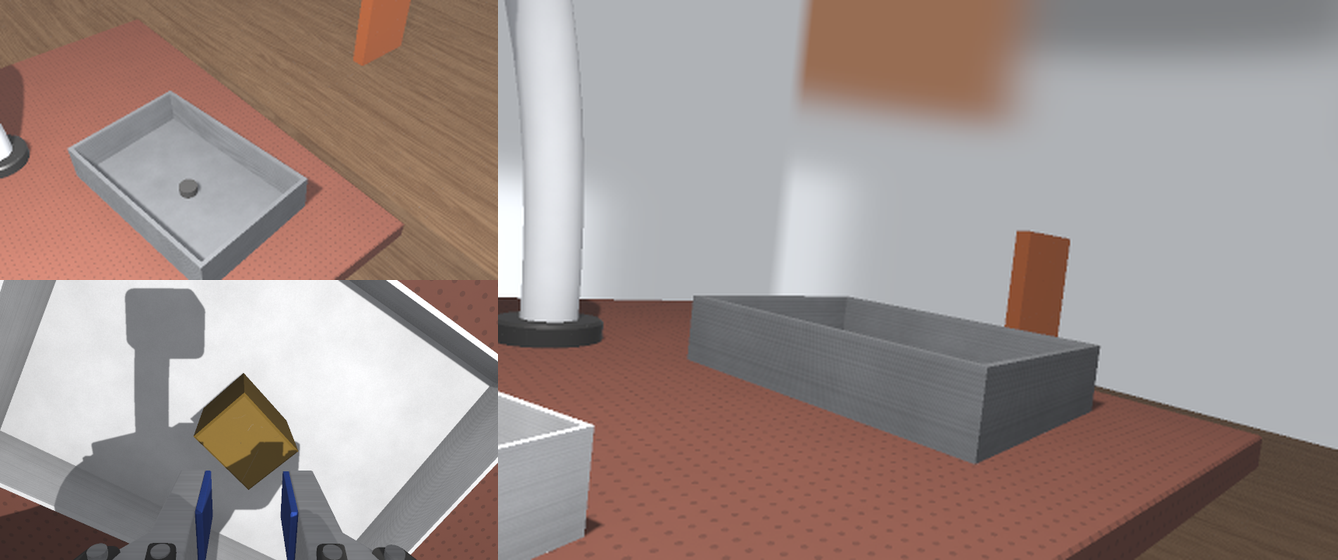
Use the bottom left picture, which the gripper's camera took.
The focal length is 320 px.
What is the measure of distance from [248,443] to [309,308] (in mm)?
88

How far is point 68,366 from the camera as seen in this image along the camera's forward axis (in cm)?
19.5

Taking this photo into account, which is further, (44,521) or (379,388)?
(44,521)

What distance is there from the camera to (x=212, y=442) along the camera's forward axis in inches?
6.35

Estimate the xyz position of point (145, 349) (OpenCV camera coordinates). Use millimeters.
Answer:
(-62, -42, 193)

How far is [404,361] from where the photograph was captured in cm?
19.9

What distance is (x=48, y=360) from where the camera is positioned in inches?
7.62

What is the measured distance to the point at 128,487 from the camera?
0.224m

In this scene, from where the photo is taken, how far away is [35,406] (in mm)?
203

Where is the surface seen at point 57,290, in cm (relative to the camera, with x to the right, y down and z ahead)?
(-10.7, -7.3, 18.1)

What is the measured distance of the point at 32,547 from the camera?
0.799 ft

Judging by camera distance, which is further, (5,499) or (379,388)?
(5,499)

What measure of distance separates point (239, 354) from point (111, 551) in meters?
0.140

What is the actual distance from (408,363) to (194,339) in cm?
13.2

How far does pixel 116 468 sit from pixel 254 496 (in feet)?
0.316

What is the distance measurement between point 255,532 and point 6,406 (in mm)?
184

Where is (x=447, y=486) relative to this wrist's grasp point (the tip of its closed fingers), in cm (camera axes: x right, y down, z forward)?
(12.2, 1.2, 7.3)

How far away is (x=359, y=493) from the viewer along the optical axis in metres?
0.231

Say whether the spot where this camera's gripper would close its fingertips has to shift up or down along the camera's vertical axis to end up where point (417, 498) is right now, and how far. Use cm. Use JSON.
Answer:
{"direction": "down", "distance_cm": 2.4}

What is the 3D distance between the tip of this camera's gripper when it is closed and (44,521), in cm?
19.2

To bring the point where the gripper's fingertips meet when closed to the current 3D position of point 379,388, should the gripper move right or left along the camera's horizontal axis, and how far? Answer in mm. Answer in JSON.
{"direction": "right", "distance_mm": 83}

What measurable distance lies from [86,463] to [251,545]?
132mm

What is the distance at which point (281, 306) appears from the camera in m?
0.186

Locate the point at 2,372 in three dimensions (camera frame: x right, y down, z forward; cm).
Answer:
(-13.5, -2.6, 17.7)
